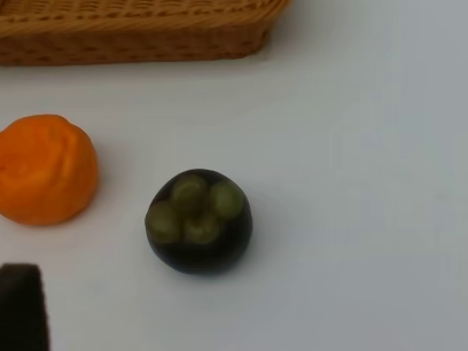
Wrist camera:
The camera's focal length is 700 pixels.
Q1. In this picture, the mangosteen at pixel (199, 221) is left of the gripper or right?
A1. left

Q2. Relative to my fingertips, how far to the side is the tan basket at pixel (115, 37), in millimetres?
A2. 114 millimetres to the left

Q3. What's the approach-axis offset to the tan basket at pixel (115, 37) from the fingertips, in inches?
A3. 15.1 inches

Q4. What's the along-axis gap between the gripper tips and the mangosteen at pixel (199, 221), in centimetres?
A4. 23.6 centimetres

